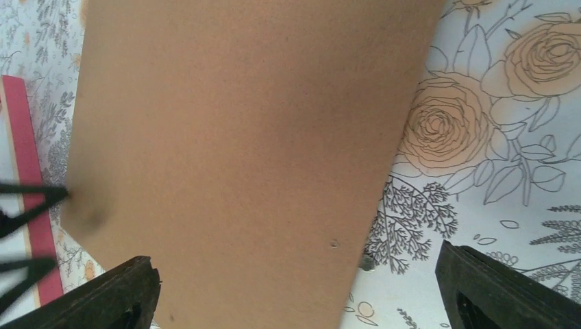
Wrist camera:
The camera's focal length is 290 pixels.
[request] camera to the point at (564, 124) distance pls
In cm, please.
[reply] 10.1
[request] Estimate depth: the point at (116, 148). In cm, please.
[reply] 24.9
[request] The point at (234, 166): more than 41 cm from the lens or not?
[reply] No
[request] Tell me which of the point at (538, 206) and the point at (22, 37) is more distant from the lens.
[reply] point at (22, 37)
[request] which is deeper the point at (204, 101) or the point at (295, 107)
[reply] point at (204, 101)
